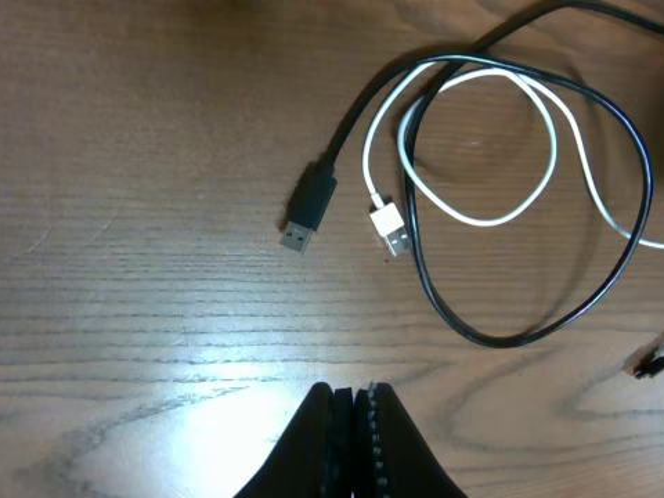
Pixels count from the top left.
- true distance the surface at x=309, y=74 to the surface at x=340, y=358: 14.8 cm
- camera depth of the surface at x=397, y=299: 24.9 cm
- depth separation the surface at x=288, y=111 to the surface at x=340, y=358: 3.3 cm
- the surface at x=623, y=224 vs the surface at x=309, y=74 closest: The surface at x=309, y=74
- the surface at x=361, y=57 camera depth: 21.7 cm
- the surface at x=623, y=224 / the surface at x=361, y=57 distance: 20.1 cm
- sensor-to-surface at x=454, y=346 distance: 26.5 cm
